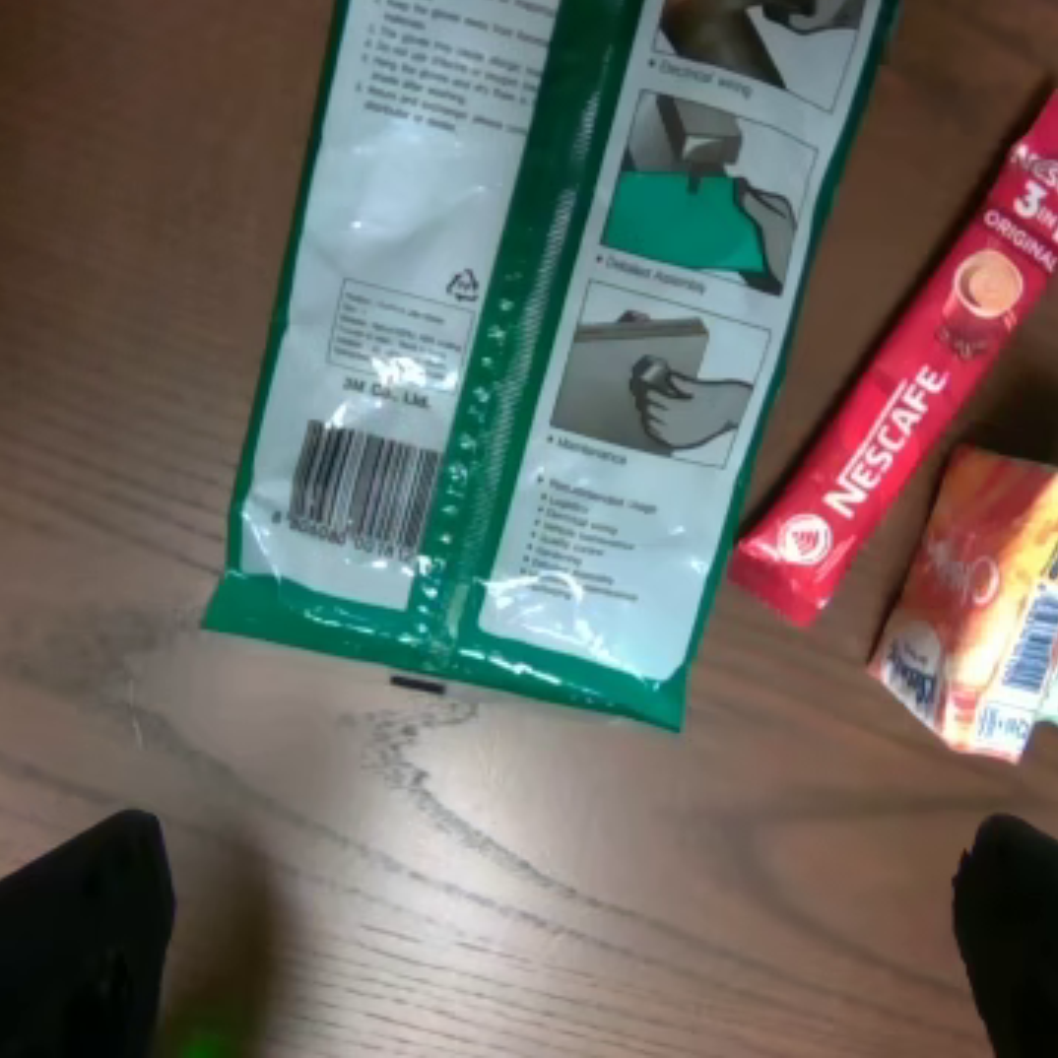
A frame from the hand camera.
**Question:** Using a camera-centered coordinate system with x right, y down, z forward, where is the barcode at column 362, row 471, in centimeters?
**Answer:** (-5.2, -1.5, 25.5)

